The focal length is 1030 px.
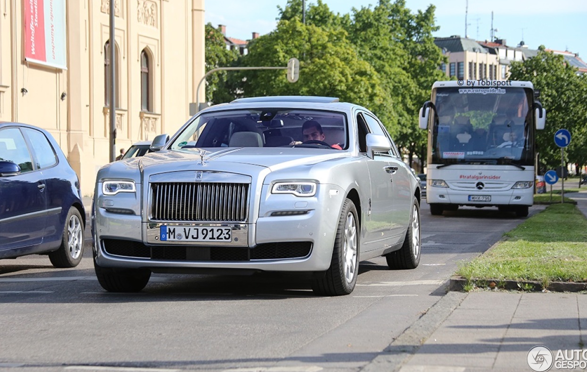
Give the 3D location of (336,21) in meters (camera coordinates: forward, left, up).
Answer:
(68.36, -2.86, 10.92)

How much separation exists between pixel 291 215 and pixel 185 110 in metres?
40.1

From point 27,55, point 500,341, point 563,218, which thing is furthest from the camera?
point 27,55

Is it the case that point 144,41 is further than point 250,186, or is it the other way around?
point 144,41

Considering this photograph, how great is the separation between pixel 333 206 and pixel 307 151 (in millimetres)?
853

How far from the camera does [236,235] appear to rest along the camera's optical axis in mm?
8024

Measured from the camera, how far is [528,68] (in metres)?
56.8

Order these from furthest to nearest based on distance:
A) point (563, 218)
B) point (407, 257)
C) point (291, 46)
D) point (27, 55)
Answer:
point (291, 46) → point (27, 55) → point (563, 218) → point (407, 257)

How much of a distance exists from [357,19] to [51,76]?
1535 inches

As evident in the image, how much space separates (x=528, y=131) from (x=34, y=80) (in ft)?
56.4

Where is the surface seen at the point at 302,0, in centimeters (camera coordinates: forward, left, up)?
(6374, -59, 1150)

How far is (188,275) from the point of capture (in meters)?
10.4

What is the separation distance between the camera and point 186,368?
209 inches

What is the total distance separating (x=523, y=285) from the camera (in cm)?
830

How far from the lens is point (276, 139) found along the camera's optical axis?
9437mm

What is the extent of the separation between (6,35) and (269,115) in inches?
964

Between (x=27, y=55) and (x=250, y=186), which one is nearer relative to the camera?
(x=250, y=186)

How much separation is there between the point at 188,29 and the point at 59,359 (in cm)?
4257

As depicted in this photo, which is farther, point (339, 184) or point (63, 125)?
point (63, 125)

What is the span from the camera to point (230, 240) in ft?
26.4

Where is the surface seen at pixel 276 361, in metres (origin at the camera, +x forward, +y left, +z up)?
(5.45, 0.09, -0.93)

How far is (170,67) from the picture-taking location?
45.5 metres

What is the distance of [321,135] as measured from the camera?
9.52 m
